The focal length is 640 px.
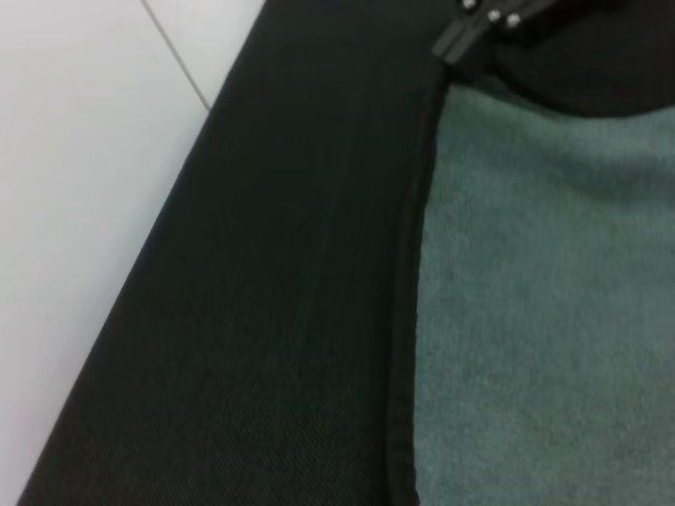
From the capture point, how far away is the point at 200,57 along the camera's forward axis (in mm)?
495

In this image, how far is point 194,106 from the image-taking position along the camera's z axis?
0.485 m

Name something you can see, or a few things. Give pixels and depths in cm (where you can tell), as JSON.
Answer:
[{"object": "tablecloth", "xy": [264, 316], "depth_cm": 36.3}, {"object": "towel", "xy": [548, 316]}]

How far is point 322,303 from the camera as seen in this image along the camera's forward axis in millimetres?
359

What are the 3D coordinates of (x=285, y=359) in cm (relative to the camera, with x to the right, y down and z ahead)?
(-2.4, 5.6, 34.3)

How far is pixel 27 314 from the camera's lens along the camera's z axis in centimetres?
36.2

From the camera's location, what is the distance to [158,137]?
454 millimetres

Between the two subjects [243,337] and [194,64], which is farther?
[194,64]

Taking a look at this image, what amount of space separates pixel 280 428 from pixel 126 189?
201mm

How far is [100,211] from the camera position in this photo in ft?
1.338

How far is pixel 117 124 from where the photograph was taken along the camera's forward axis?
1.387 feet

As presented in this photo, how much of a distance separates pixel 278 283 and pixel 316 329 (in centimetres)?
4.2

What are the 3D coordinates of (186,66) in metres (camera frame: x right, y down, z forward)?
(-0.108, -0.142, 0.483)

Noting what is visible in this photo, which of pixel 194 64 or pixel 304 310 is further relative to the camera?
pixel 194 64

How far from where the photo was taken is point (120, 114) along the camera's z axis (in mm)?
426

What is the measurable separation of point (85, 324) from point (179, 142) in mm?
150
